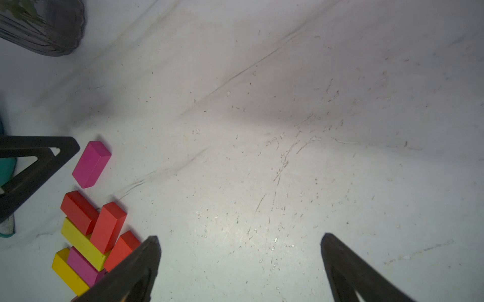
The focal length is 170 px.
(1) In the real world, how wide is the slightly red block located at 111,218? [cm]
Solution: 3.3
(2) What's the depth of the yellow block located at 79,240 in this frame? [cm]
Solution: 24.8
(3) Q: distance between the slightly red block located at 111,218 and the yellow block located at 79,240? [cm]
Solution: 7.7
